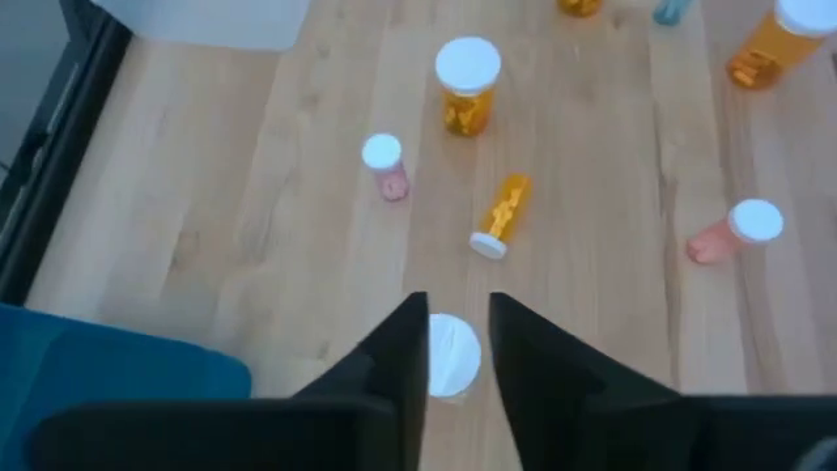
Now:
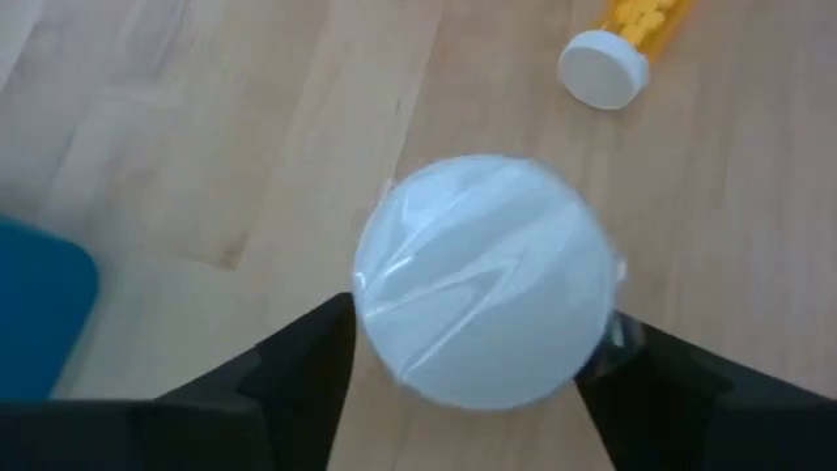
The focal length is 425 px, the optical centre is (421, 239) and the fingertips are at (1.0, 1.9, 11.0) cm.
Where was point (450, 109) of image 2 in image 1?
[422, 262]
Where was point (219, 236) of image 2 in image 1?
[315, 341]
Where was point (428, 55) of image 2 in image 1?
[407, 236]
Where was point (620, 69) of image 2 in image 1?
[493, 250]
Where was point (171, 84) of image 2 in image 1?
[271, 260]
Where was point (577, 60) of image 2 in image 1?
[476, 244]
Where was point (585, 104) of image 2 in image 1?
[485, 257]
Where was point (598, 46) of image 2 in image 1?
[482, 240]
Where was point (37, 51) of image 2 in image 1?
[183, 249]
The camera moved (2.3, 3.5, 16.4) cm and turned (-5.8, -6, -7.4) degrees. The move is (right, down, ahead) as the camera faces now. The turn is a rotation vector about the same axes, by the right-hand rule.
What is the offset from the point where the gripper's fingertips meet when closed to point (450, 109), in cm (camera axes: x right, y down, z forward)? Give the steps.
Same point in image 1: (422, 262)
Lens distortion: small
With the camera's turn undone = (422, 262) rotated by (5.8, 6, 7.4) degrees = (466, 222)
Shift in y = 222 - 109 = 113 px
Pixels from centre = 222 - 239 = -17 px
Depth = (focal length · move down - pixels from centre · move ahead) / shift = (425 · 3.5 - (-17) · 16.4) / 113 = (1487.5 - (-278.8)) / 113 = 1766.3 / 113 = 15.6 cm
Right of the camera = (x - centre x) · depth / focal length = (450 - 421) · 15.6 / 425 = 1.1 cm
Down from the camera = (y - centre y) · depth / focal length = (109 - 239) · 15.6 / 425 = -4.8 cm
From the fingertips = (right, down, depth) - fingertips = (1.1, -4.8, 15.6) - (1.0, 1.9, 11.0) = (0.1, -6.7, 4.6) cm
Between the fingers? no
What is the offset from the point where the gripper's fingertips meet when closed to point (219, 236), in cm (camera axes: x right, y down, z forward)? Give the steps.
Same point in image 1: (315, 341)
Lens distortion: small
With the camera's turn undone = (315, 341) rotated by (5.8, 6, 7.4) degrees = (354, 284)
Shift in x = 354 - 219 = 135 px
Pixels from centre = 354 - 421 = -67 px
Depth = (focal length · move right - pixels from centre · move ahead) / shift = (425 · 2.3 - (-67) · 16.4) / 135 = (977.5 - (-1098.8)) / 135 = 2076.3 / 135 = 15.4 cm
Right of the camera = (x - centre x) · depth / focal length = (219 - 421) · 15.4 / 425 = -7.3 cm
Down from the camera = (y - centre y) · depth / focal length = (236 - 239) · 15.4 / 425 = -0.1 cm
From the fingertips = (right, down, depth) - fingertips = (-7.3, -0.1, 15.4) - (1.0, 1.9, 11.0) = (-8.3, -2.0, 4.4) cm
Between the fingers? no
